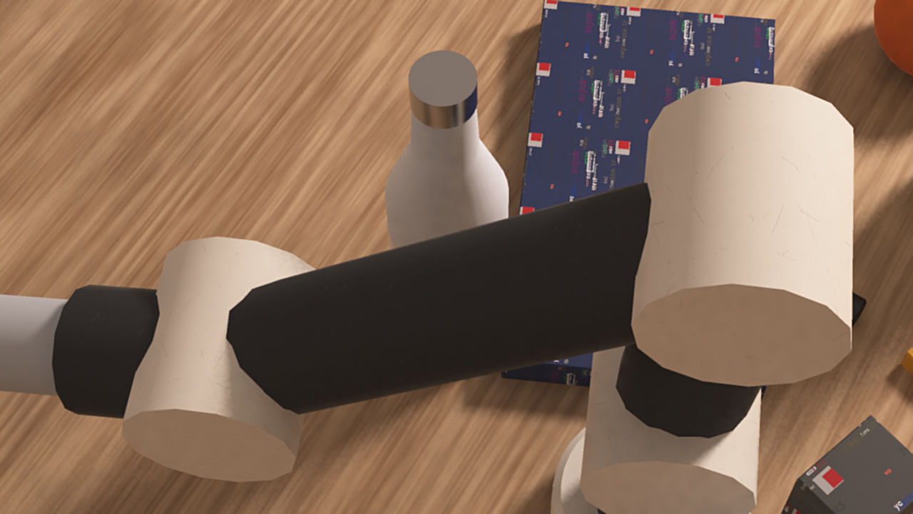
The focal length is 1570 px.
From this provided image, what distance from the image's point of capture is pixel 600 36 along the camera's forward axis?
952mm

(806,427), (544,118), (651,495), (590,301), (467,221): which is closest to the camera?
(590,301)

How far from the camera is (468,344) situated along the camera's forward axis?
1.983 feet

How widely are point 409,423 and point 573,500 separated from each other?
0.11 m

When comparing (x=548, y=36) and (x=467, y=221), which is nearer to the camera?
(x=467, y=221)

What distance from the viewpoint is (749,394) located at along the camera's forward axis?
2.076ft

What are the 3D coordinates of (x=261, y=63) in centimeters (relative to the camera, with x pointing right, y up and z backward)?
(-12.1, 11.9, -97.4)

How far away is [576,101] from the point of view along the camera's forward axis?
3.048 feet

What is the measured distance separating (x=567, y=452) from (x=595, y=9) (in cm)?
29.7

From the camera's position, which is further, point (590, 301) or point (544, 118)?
point (544, 118)

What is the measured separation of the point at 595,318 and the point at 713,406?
8.4 cm

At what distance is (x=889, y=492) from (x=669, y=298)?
0.559ft

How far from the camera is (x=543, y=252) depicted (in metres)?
0.58

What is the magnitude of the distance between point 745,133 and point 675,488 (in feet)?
0.63

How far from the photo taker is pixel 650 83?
935mm

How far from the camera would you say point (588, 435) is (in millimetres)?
693

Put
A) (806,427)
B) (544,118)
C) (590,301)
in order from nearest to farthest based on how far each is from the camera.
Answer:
(590,301)
(806,427)
(544,118)

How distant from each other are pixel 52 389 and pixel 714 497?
0.30 metres

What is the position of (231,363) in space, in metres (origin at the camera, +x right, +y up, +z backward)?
(-0.094, -0.044, -0.655)

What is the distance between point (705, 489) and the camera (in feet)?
2.20

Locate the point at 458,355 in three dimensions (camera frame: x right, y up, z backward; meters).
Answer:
(0.001, -0.038, -0.610)

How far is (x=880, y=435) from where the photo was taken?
2.142 ft

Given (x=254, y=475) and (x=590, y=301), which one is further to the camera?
(x=254, y=475)
